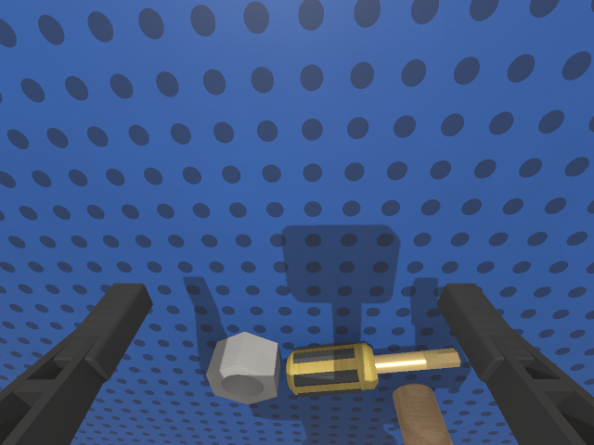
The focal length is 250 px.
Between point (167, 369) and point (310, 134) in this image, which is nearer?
point (310, 134)

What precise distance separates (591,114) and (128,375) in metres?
0.286

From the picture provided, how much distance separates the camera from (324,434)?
0.225m

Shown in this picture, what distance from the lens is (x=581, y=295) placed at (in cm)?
12.6

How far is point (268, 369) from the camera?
143mm

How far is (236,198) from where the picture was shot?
10.7 centimetres

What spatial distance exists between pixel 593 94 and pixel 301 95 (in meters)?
0.094

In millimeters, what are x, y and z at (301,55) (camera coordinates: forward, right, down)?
(80, 1, -53)

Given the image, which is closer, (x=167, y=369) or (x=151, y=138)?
(x=151, y=138)

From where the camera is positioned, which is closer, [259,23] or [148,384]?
[259,23]

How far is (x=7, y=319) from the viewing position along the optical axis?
6.25 inches

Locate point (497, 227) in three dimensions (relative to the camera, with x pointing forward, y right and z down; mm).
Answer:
(108, 85, 2)

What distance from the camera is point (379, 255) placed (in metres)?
0.119

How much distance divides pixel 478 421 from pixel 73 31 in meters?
0.325

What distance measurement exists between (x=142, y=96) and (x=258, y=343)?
0.445 ft

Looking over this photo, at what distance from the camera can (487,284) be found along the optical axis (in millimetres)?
125

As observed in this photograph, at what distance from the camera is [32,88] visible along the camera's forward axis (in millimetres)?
88
